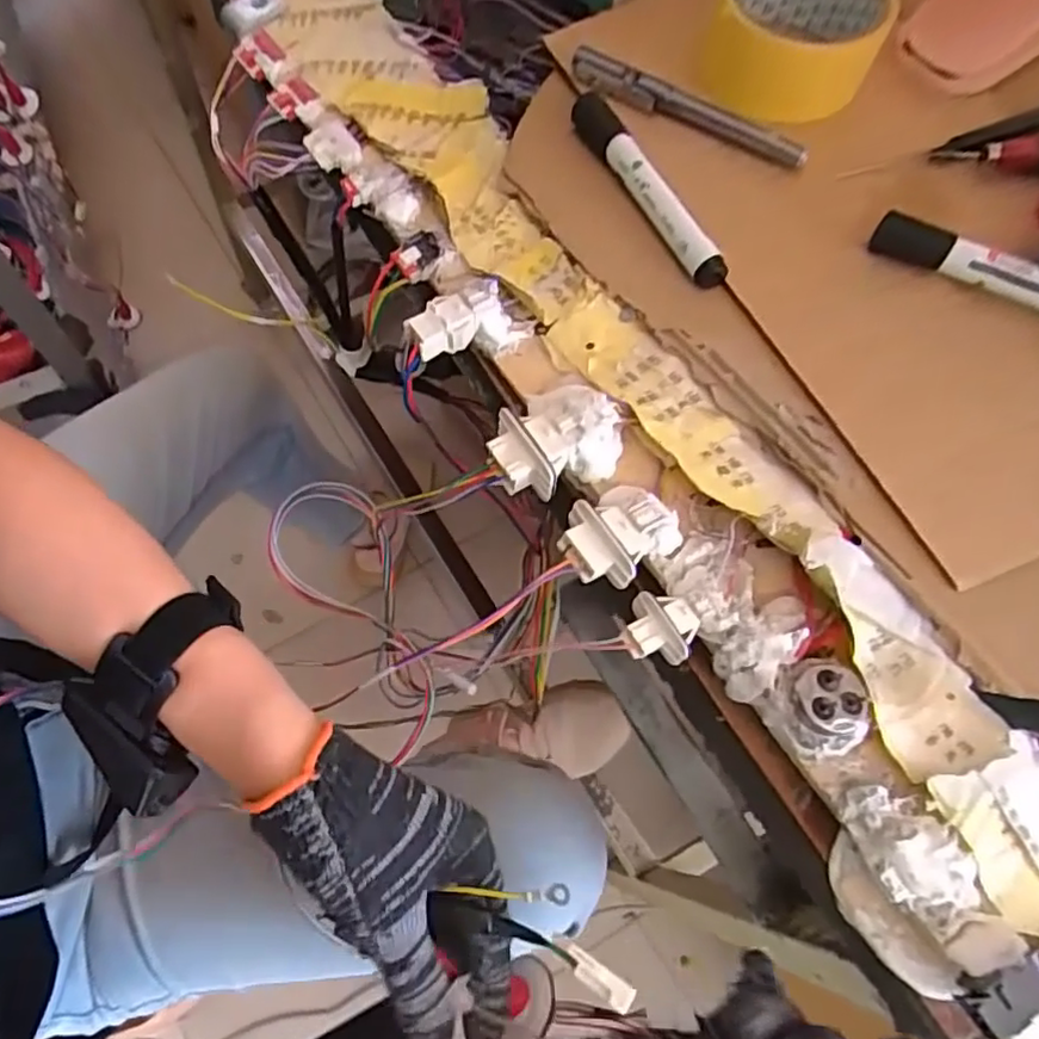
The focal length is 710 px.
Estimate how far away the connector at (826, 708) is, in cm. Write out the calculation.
Edge pixels: (829, 659), (829, 758)
True size parallel to the image plane ~ 3.9 cm
Size in the image = 758 - 659 = 99 px
Distance = focal length * true size / size in the image = 710 * 3.9 / 99 = 28.0 cm
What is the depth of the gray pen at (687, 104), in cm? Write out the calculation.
Edge pixels: (570, 61), (805, 162)
True size parallel to the image plane ~ 14.1 cm
Size in the image = sqrt((805 - 570)**2 + (162 - 61)**2) = 256 px
Distance = focal length * true size / size in the image = 710 * 14.1 / 256 = 39.1 cm
